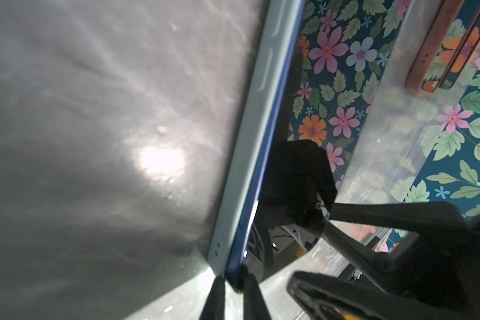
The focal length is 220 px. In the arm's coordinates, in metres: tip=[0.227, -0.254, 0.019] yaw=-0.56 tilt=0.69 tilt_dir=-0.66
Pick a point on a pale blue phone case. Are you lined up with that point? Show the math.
Pale blue phone case: at (253, 121)
Where the gripper would land if lowered vertically: (212, 263)
Error right in the picture ~ 0.014 m
Error up in the picture ~ 0.064 m
Picture right, in the arm's axes = (cos(yaw), sin(yaw)) = (cos(-0.56), sin(-0.56)) = (0.847, -0.531)
Picture up, in the arm's axes = (-sin(yaw), cos(yaw)) = (0.531, 0.847)
Move = error right * picture right + error up * picture up = 0.014 * (0.847, -0.531) + 0.064 * (0.531, 0.847) = (0.046, 0.047) m
Goal = tip + move = (0.227, -0.254) + (0.046, 0.047) = (0.273, -0.207) m
Length of the move = sqrt(0.046**2 + 0.047**2) = 0.066 m
Lined up (within 0.02 m)? 0.066 >= 0.02, so no
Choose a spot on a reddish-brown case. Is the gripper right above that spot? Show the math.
Reddish-brown case: at (440, 28)
Where the gripper would land if lowered vertically: (212, 263)
Error right in the picture ~ 0.193 m
Error up in the picture ~ 0.088 m
Picture right, in the arm's axes = (cos(yaw), sin(yaw)) = (cos(-0.56), sin(-0.56)) = (0.847, -0.531)
Picture up, in the arm's axes = (-sin(yaw), cos(yaw)) = (0.531, 0.847)
Move = error right * picture right + error up * picture up = 0.193 * (0.847, -0.531) + 0.088 * (0.531, 0.847) = (0.210, -0.028) m
Goal = tip + move = (0.227, -0.254) + (0.210, -0.028) = (0.437, -0.282) m
Length of the move = sqrt(0.210**2 + (-0.028)**2) = 0.212 m
Lined up (within 0.02 m)? 0.212 >= 0.02, so no
